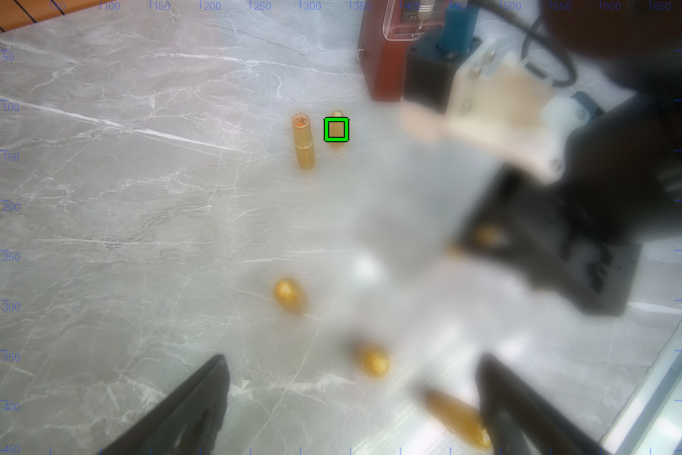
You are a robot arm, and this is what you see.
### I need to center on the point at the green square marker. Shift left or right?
In this image, the point at the green square marker sits on the gripper's left.

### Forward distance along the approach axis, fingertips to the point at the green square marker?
Depth-wise, along the approach, the point at the green square marker lies in front of the fingers by 218mm.

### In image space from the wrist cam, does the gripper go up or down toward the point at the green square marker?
In my own camera frame, to point at the point at the green square marker I have to go up.

